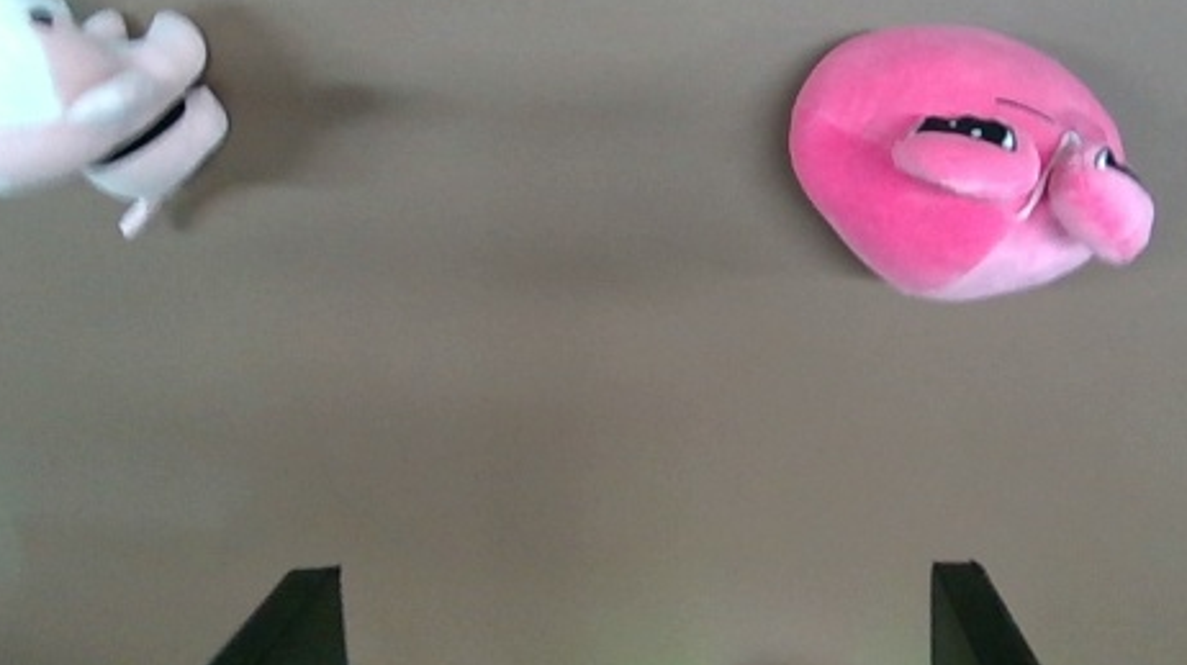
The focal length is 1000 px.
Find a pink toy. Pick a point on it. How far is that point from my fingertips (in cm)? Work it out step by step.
Where the fingertips would meet: at (639, 578), depth ≈ 16.4 cm
Pink toy: at (959, 160), depth ≈ 43.7 cm
Ahead = object depth − fingertip depth = 43.7 − 16.4 = 27.3 cm
Right of the fingertips ≈ 12.3 cm
Down from the fingertips ≈ -8.5 cm
Total distance = √(ahead² + right² + down²) = √(27.3² + 12.3² + (-8.5)²) = 31.1 cm
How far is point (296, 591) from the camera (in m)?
0.138
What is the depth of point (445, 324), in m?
0.692
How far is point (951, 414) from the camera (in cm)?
67.9
